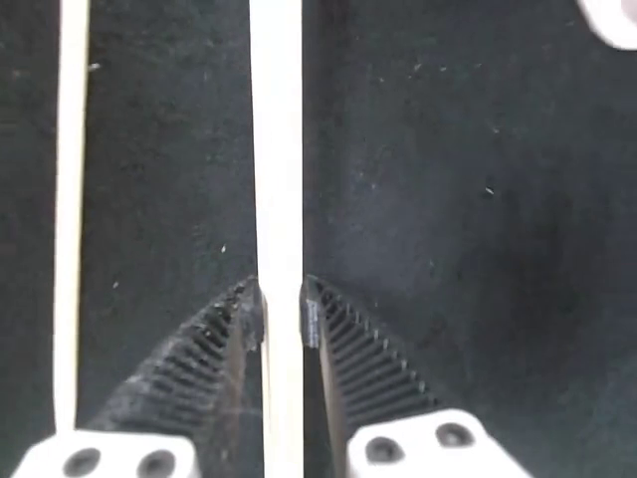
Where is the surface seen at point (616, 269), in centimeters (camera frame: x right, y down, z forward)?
(10.6, 1.3, 15.8)

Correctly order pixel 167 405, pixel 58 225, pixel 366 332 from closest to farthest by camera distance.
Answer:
pixel 167 405 → pixel 366 332 → pixel 58 225

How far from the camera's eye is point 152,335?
144 mm

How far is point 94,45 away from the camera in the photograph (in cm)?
12.9

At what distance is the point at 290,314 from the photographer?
138mm

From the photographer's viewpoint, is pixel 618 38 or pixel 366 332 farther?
pixel 618 38

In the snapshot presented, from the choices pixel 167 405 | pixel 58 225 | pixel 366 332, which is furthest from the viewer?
pixel 58 225

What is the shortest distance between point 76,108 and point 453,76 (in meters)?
0.113

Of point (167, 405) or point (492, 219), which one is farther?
point (492, 219)

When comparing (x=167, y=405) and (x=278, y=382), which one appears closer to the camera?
(x=167, y=405)

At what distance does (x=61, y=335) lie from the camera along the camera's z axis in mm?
141

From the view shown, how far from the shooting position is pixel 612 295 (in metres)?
0.159

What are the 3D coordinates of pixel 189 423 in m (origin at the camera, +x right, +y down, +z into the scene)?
(-0.022, 0.035, 0.083)

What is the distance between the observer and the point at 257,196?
0.462 feet

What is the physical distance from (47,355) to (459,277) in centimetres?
13.5

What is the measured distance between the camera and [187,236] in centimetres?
14.1

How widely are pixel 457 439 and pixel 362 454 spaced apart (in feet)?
0.056

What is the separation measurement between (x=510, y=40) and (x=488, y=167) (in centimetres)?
3.9

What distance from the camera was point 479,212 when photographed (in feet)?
0.489

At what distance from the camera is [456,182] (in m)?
0.147

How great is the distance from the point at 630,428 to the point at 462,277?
0.093m

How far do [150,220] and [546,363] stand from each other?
0.144 m

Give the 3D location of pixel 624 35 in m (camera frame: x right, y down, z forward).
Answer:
(0.098, -0.062, 0.141)
